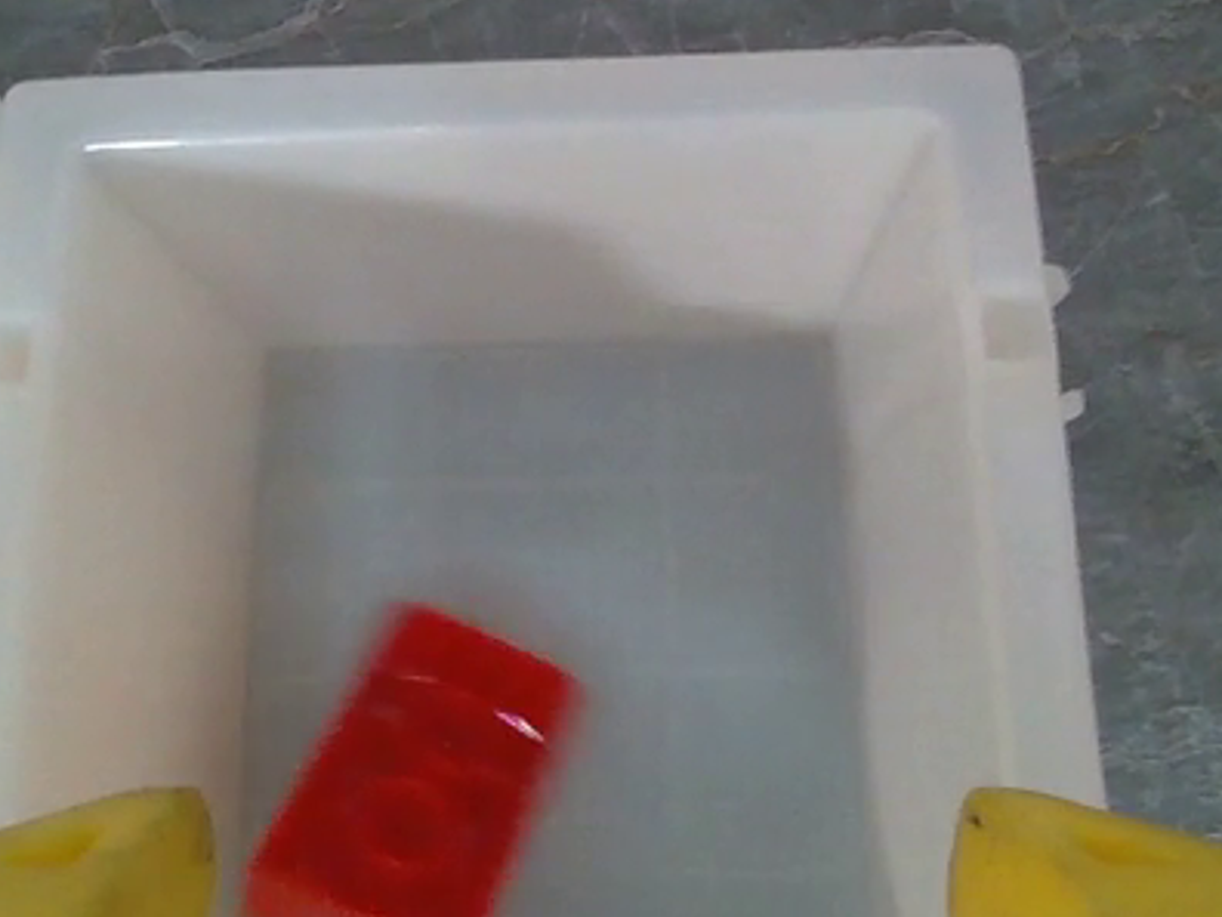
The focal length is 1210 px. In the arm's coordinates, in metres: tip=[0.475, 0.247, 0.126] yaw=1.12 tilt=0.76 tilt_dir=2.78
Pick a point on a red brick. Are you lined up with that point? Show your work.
Red brick: at (418, 804)
Where the gripper would land if lowered straight down: (639, 806)
Gap right in the picture ≈ -0.028 m
Gap up in the picture ≈ 0.001 m
Picture right, in the arm's axes = (cos(yaw), sin(yaw)) = (cos(1.12), sin(1.12)) = (0.436, 0.900)
Picture up, in the arm's axes = (-sin(yaw), cos(yaw)) = (-0.900, 0.436)
Move = gap right · picture right + gap up · picture up = -0.028 · (0.436, 0.900) + 0.001 · (-0.900, 0.436) = (-0.013, -0.025) m
Goal = tip + move = (0.475, 0.247) + (-0.013, -0.025) = (0.462, 0.222) m
Distance to move = √((-0.013)² + (-0.025)²) = 0.028 m
Lined up (within 0.02 m)? 0.028 ≥ 0.02, so no
